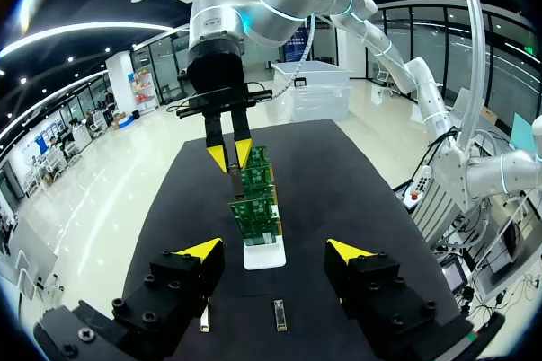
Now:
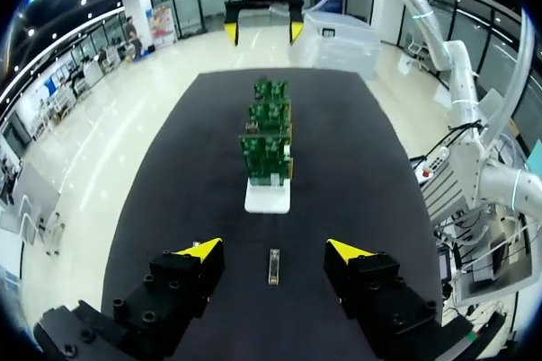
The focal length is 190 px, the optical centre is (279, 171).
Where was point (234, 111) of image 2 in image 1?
[221, 178]
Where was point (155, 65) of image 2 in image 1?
[140, 131]
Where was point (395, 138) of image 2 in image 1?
[375, 174]
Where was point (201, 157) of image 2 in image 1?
[197, 224]
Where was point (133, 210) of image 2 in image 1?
[137, 276]
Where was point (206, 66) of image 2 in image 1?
[189, 131]
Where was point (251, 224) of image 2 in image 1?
[252, 281]
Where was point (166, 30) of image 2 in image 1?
[148, 95]
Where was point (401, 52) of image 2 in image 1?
[371, 84]
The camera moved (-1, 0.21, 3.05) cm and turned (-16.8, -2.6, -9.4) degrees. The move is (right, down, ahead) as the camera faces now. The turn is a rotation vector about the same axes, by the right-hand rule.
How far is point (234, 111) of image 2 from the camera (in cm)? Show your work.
In image 1: (221, 178)
Lens distortion: small
With the camera's turn undone = (221, 178) rotated by (16.8, 2.6, 9.4) degrees = (233, 112)
Disparity in x = 233 - 234 = -1 px, too small to triangulate
Depth: about 51.0 cm
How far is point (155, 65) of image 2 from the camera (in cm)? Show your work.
In image 1: (140, 131)
Lens distortion: too large to triangulate
Depth: about 313.0 cm
